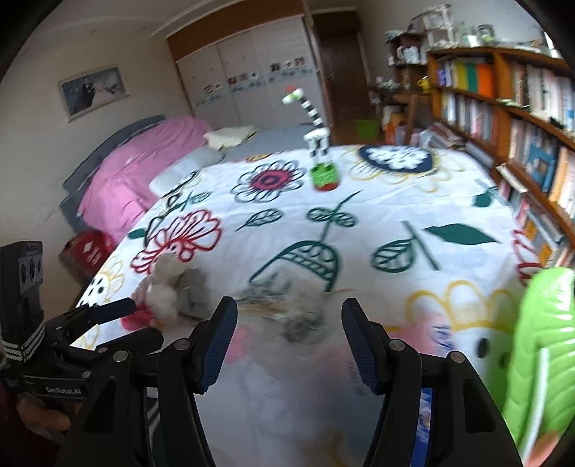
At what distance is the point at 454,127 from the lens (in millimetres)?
913

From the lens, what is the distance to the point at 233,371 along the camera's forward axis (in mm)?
171

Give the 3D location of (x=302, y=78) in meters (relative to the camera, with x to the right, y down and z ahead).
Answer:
(0.218, -2.493, 2.662)

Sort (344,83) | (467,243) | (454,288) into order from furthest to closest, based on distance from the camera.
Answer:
(344,83) → (467,243) → (454,288)

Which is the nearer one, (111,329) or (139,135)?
(111,329)

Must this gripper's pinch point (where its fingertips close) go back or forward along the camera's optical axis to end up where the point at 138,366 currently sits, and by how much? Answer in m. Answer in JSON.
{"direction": "back", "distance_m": 0.069}

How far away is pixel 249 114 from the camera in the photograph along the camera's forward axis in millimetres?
3174

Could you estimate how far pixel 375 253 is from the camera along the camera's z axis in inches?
8.97

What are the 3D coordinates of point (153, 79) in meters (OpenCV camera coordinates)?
(-2.047, -2.485, 2.177)

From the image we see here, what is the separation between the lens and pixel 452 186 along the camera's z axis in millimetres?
274

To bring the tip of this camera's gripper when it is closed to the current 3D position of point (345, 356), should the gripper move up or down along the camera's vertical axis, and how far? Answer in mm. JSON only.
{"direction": "down", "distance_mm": 56}

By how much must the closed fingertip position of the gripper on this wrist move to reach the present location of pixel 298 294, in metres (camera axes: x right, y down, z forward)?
(0.009, 0.014, 0.087)

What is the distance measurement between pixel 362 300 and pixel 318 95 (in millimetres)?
3523

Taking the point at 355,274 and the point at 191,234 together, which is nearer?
the point at 355,274

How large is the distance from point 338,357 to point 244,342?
8.8cm

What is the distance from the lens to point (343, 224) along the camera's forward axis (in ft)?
0.892

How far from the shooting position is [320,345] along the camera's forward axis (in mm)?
173

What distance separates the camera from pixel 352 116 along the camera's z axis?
340.8 cm

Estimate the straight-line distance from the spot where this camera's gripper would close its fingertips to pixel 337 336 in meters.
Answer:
0.075

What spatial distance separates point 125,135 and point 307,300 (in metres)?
2.795

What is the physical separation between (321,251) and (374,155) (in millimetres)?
259

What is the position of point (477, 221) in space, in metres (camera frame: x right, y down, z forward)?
(0.251, -0.029, 0.214)

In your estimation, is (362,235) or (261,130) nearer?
(362,235)

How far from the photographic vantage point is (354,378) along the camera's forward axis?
145 millimetres

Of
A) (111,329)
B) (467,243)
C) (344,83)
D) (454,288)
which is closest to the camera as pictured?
(454,288)

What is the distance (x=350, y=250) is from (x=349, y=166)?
0.677ft

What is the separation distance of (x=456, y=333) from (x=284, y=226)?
9.44 inches
